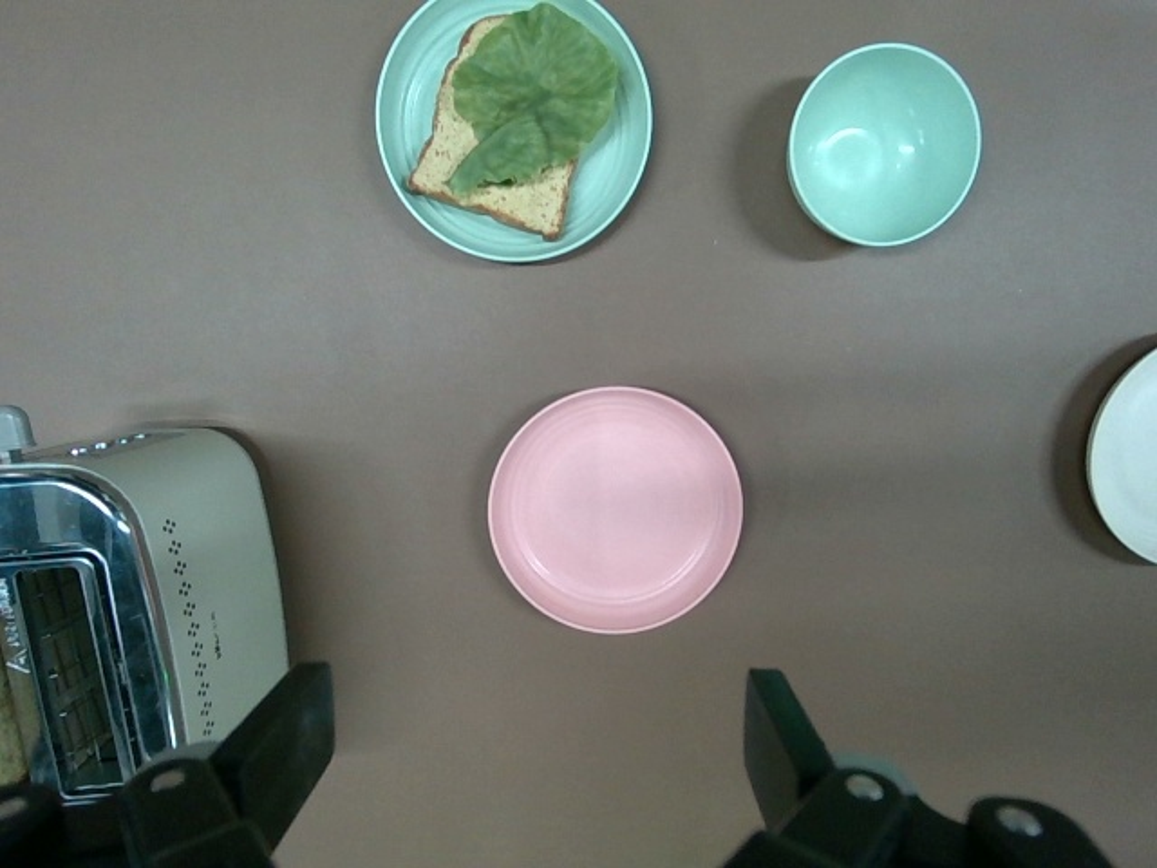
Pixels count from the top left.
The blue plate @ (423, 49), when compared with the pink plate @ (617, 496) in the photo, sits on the left.
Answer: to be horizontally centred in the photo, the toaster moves right.
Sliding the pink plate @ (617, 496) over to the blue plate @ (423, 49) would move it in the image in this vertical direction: up.
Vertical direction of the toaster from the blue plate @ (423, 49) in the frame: down
